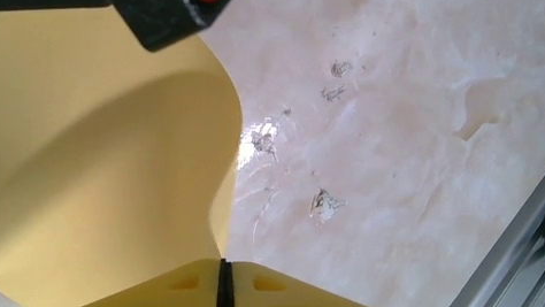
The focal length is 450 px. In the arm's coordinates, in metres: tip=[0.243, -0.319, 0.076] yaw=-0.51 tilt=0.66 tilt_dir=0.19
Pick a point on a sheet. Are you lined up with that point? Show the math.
Sheet: pixel (60, 171)
Where the gripper would land if lowered vertically: (134, 217)
Error right in the image ≈ -0.023 m
Error up in the image ≈ 0.016 m
Image right, in the arm's axes = (cos(yaw), sin(yaw)) = (cos(-0.51), sin(-0.51)) = (0.873, -0.488)
Image up, in the arm's axes = (-sin(yaw), cos(yaw)) = (0.488, 0.873)
Move = error right * image right + error up * image up = -0.023 * (0.873, -0.488) + 0.016 * (0.488, 0.873) = (-0.012, 0.025) m
New position = tip + move = (0.243, -0.319) + (-0.012, 0.025) = (0.231, -0.294) m
Length of the move = sqrt((-0.012)^2 + 0.025^2) = 0.028 m
Lined up (within 0.02 m)? 0.028 >= 0.02, so no
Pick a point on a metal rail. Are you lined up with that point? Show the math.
Metal rail: pixel (519, 265)
Where the gripper would land if lowered vertically: (134, 217)
Error right in the image ≈ 0.233 m
Error up in the image ≈ -0.060 m
Image right, in the arm's axes = (cos(yaw), sin(yaw)) = (cos(-0.51), sin(-0.51)) = (0.873, -0.488)
Image up, in the arm's axes = (-sin(yaw), cos(yaw)) = (0.488, 0.873)
Move = error right * image right + error up * image up = 0.233 * (0.873, -0.488) + (-0.060) * (0.488, 0.873) = (0.174, -0.166) m
New position = tip + move = (0.243, -0.319) + (0.174, -0.166) = (0.417, -0.485) m
Length of the move = sqrt(0.174^2 + (-0.166)^2) = 0.240 m
Lined up (within 0.02 m)? 0.240 >= 0.02, so no
